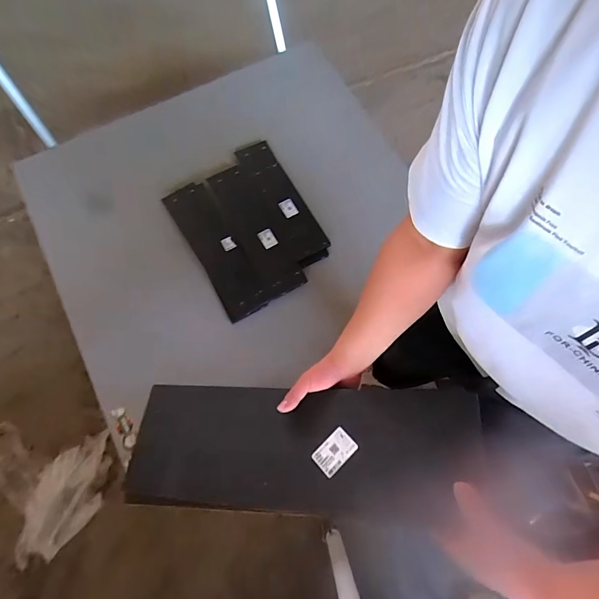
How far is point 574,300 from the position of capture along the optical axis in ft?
0.781

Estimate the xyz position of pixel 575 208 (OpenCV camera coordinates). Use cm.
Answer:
(15.9, -5.3, 20.5)

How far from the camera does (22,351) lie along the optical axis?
1529mm

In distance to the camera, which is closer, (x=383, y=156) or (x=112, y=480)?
(x=383, y=156)

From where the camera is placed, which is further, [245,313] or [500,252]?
[245,313]

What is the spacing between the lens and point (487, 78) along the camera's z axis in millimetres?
238

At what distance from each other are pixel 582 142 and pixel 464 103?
0.105 meters

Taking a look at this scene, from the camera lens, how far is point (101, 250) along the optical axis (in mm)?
1138

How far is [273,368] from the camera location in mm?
1442

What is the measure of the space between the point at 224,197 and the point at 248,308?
15.49 inches

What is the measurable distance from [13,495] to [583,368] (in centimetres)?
184.3

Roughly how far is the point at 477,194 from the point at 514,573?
15.98 inches

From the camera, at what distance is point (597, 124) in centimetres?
18.2

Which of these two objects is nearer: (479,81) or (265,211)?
(479,81)

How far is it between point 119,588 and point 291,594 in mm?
574

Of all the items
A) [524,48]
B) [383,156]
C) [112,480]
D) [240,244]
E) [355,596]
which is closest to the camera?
[524,48]

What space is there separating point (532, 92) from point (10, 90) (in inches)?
63.63

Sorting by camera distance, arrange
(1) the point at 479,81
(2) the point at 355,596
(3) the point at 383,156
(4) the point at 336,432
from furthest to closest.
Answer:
1. (3) the point at 383,156
2. (2) the point at 355,596
3. (4) the point at 336,432
4. (1) the point at 479,81

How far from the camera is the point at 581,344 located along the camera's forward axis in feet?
0.860

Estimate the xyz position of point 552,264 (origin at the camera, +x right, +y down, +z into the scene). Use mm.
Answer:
(165, -23, 233)

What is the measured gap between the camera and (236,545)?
4.322 ft

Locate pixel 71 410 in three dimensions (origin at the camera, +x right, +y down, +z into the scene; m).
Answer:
(-0.929, 0.452, 1.479)

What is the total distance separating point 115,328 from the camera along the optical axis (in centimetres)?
127.7
